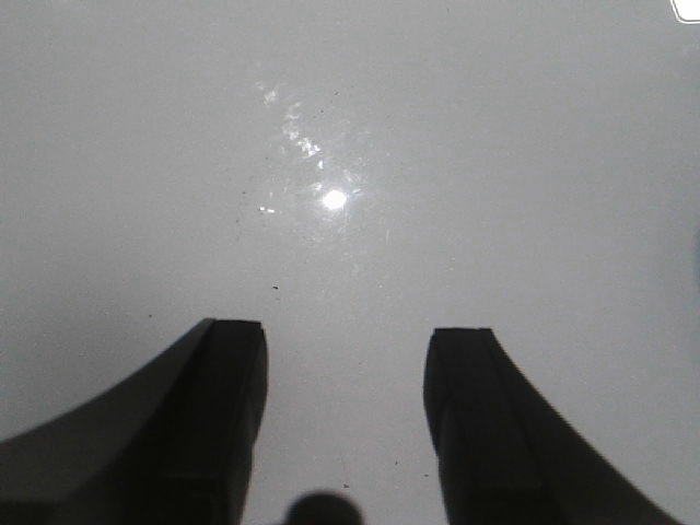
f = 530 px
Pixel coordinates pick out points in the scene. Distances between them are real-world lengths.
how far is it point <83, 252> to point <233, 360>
Approximately 278mm
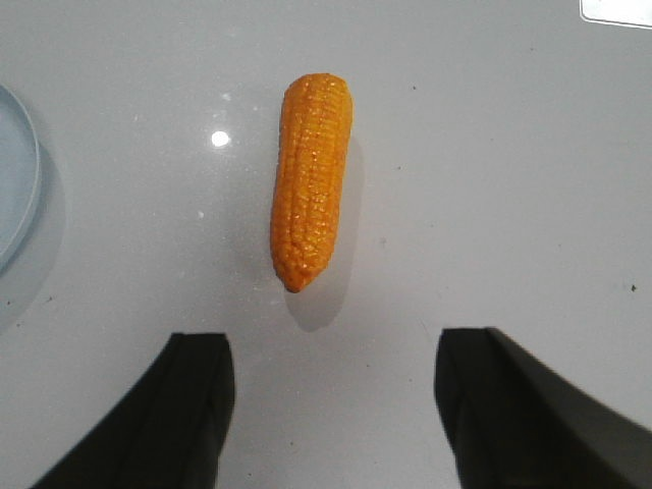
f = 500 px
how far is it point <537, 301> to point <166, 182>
Approximately 240mm
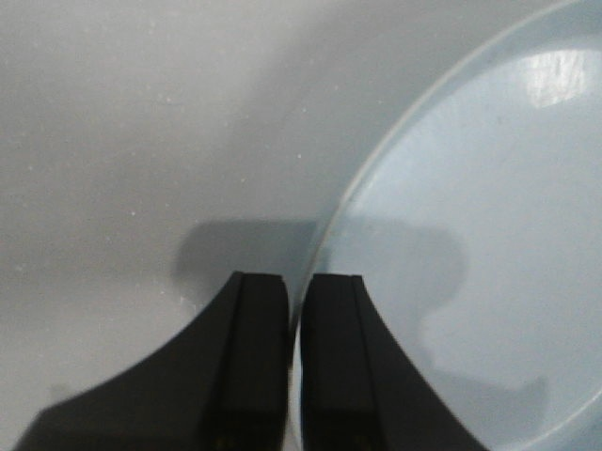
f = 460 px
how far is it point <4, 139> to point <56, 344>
Approximately 60mm
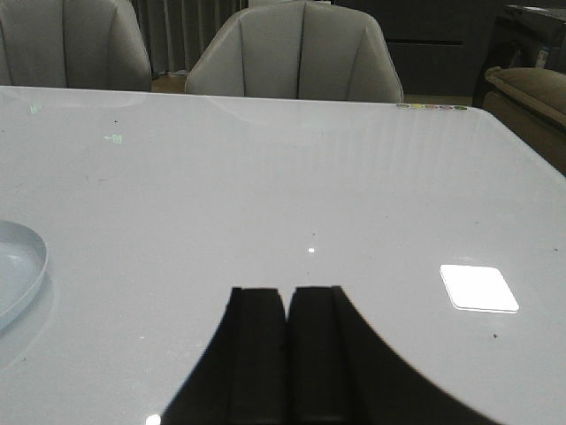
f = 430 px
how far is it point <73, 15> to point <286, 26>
Approximately 558mm
